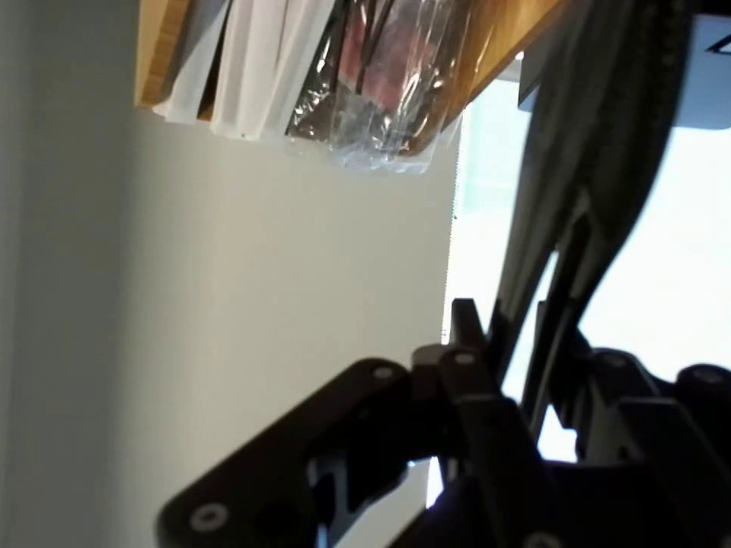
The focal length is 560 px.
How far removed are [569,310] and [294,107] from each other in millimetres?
239

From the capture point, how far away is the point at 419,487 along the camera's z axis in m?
1.058

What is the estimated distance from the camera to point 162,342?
956 mm

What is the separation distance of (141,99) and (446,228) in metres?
0.757

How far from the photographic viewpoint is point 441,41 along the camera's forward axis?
0.315 metres

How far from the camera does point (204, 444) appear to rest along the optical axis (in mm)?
982

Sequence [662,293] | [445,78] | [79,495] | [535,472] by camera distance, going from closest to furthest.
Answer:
[535,472]
[445,78]
[79,495]
[662,293]

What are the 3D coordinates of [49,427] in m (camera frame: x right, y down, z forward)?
(-0.514, 0.251, 0.951)

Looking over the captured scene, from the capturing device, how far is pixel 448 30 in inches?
12.29

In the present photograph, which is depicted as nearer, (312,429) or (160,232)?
(312,429)

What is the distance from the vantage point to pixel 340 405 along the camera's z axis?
10.9 cm

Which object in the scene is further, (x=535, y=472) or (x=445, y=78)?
(x=445, y=78)

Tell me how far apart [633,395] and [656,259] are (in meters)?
1.513

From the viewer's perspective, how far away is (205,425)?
0.979 m

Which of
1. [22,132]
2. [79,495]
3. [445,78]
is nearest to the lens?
[445,78]

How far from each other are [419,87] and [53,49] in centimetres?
79.5

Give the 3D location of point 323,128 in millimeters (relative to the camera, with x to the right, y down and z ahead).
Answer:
(-25, -88, 340)

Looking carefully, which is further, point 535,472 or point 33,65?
point 33,65

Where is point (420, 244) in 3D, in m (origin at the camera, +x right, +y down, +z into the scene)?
(0.100, -0.053, 1.001)

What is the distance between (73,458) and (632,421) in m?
1.050

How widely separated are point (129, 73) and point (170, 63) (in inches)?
28.25

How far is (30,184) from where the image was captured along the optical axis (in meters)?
0.911

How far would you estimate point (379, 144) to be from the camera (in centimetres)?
34.9
